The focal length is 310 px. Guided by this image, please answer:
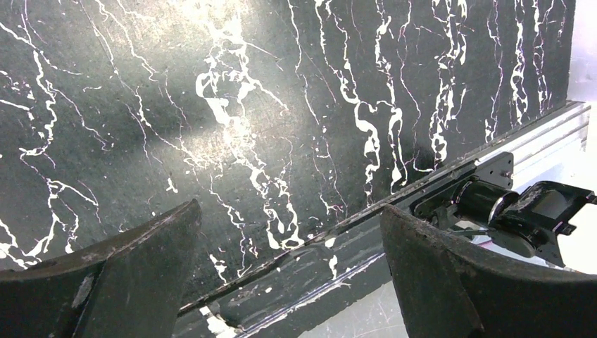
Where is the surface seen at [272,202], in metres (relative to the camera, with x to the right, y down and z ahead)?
(-0.022, 0.033, 0.331)

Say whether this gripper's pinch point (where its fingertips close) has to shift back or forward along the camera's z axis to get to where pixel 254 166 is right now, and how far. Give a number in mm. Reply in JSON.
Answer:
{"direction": "forward", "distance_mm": 162}

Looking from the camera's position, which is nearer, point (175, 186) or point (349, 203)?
point (175, 186)

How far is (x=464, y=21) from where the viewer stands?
0.362 metres

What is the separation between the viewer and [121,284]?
3.24 inches

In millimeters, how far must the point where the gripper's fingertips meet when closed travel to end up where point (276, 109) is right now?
174

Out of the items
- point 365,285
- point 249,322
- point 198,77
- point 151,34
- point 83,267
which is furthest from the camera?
point 365,285

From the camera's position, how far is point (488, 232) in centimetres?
40.4

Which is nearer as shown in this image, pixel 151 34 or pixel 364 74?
pixel 151 34

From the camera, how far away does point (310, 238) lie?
36.7cm

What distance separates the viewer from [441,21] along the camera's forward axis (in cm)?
34.9

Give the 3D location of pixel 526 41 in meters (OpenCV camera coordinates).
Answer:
(0.323, -0.181, 0.415)

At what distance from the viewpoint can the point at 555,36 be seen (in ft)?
1.424

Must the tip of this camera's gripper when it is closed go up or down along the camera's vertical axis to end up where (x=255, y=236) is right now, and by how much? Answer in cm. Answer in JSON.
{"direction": "down", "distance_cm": 5.3}

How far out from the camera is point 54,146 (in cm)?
23.9

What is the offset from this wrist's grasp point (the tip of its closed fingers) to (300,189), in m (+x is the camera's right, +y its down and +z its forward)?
(0.011, 0.000, 0.192)

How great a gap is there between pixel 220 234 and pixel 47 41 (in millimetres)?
215

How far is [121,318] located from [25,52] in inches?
9.23

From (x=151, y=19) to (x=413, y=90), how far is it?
0.937 ft

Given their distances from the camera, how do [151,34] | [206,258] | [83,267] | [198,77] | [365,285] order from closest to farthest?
1. [83,267]
2. [151,34]
3. [198,77]
4. [206,258]
5. [365,285]

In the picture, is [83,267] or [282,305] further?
[282,305]

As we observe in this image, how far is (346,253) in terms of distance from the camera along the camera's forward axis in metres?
0.399

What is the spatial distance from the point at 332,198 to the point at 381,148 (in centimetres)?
8.6

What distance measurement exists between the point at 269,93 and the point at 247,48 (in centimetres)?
4.5

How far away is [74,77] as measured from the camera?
0.232 metres

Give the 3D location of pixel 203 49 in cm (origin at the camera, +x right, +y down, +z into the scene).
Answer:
(-7.7, -10.6, 26.1)

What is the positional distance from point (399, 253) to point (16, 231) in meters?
0.296
